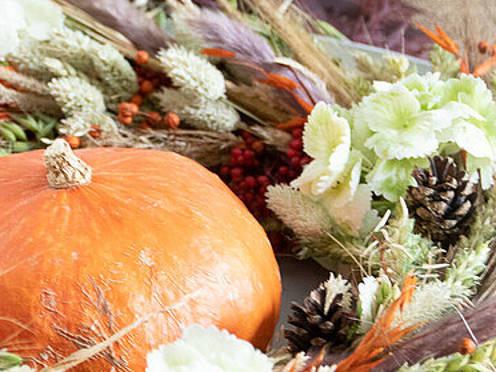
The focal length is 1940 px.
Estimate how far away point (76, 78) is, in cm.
101.3
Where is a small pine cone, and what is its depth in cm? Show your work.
Position in the image: (443, 200)
Endpoints: (443, 158), (443, 244)
Apparent size = 244 - 158 = 86 px
Actual size ≈ 4.1 cm
Depth = focal length · actual size / apparent size = 1940 · 4.1 / 86 = 92.5 cm
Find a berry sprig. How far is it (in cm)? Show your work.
Position in the image: (262, 168)
Endpoints: (235, 192), (302, 134)
Apparent size = √((302 - 235)² + (192 - 134)²) = 89 px
Actual size ≈ 4.7 cm
Depth = focal length · actual size / apparent size = 1940 · 4.7 / 89 = 102.4 cm
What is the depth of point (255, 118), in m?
1.018
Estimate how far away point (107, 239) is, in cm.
86.5
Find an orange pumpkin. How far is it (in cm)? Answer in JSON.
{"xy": [94, 258], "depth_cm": 85.7}
